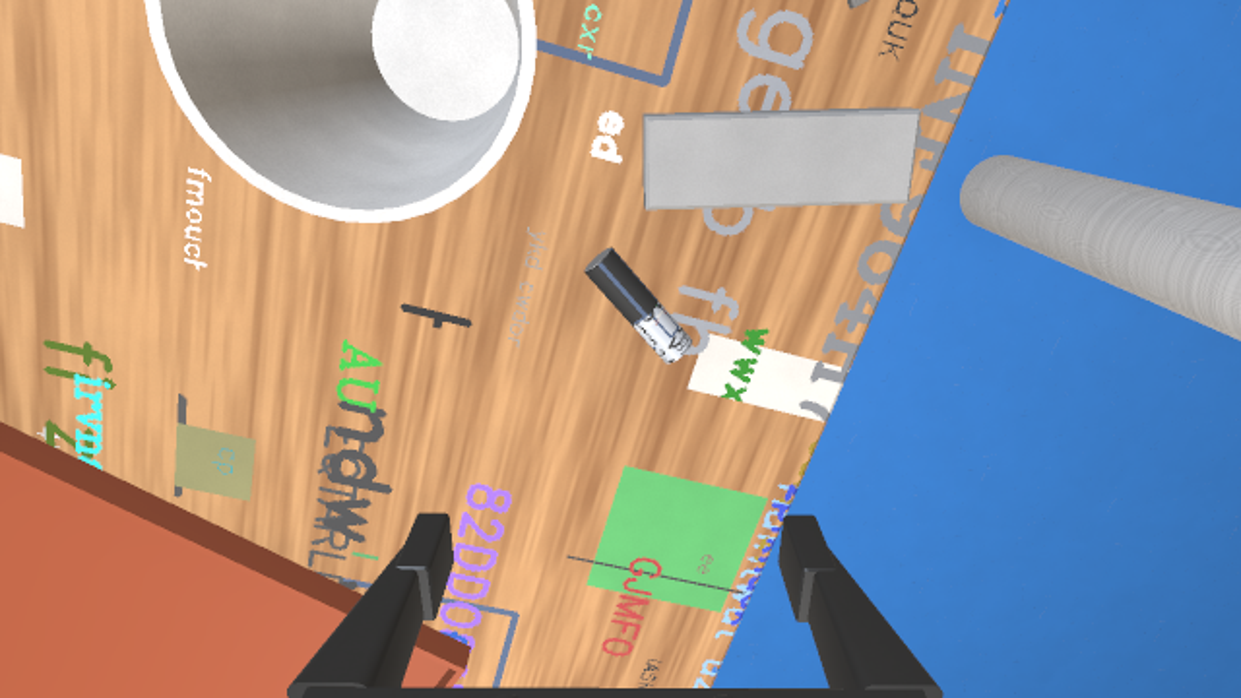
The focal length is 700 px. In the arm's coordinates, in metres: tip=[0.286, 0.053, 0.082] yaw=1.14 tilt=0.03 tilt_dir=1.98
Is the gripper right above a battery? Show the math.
Battery: pixel (638, 305)
Going straight down, the gripper lands at: (611, 333)
Offset right in the image ≈ 0.011 m
Offset up in the image ≈ 0.017 m
Image right, in the arm's axes = (cos(yaw), sin(yaw)) = (cos(1.14), sin(1.14)) = (0.418, 0.909)
Image up, in the arm's axes = (-sin(yaw), cos(yaw)) = (-0.909, 0.418)
Move = offset right × image right + offset up × image up = 0.011 × (0.418, 0.909) + 0.017 × (-0.909, 0.418) = (-0.011, 0.017) m
Target = tip + move = (0.286, 0.053) + (-0.011, 0.017) = (0.275, 0.070) m
Distance to move = √((-0.011)² + 0.017²) = 0.02025 m
Lined up (within 0.02 m)? 0.02025 ≥ 0.02, so no
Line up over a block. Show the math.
Block: pixel (778, 158)
Going straight down, the gripper lands at: (611, 333)
Offset right in the image ≈ 0.058 m
Offset up in the image ≈ 0.072 m
Image right, in the arm's axes = (cos(yaw), sin(yaw)) = (cos(1.14), sin(1.14)) = (0.418, 0.909)
Image up, in the arm's axes = (-sin(yaw), cos(yaw)) = (-0.909, 0.418)
Move = offset right × image right + offset up × image up = 0.058 × (0.418, 0.909) + 0.072 × (-0.909, 0.418) = (-0.041, 0.083) m
Target = tip + move = (0.286, 0.053) + (-0.041, 0.083) = (0.245, 0.136) m
Distance to move = √((-0.041)² + 0.083²) = 0.093 m
Lined up before moving (within 0.02 m)? 0.093 ≥ 0.02, so no
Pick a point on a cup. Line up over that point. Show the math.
Cup: pixel (351, 95)
Going straight down, the gripper lands at: (611, 333)
Offset right in the image ≈ -0.081 m
Offset up in the image ≈ 0.093 m
Image right, in the arm's axes = (cos(yaw), sin(yaw)) = (cos(1.14), sin(1.14)) = (0.418, 0.909)
Image up, in the arm's axes = (-sin(yaw), cos(yaw)) = (-0.909, 0.418)
Move = offset right × image right + offset up × image up = -0.081 × (0.418, 0.909) + 0.093 × (-0.909, 0.418) = (-0.118, -0.035) m
Target = tip + move = (0.286, 0.053) + (-0.118, -0.035) = (0.168, 0.018) m
Distance to move = √((-0.118)² + (-0.035)²) = 0.123 m
Lined up before moving (within 0.02 m)? 0.123 ≥ 0.02, so no
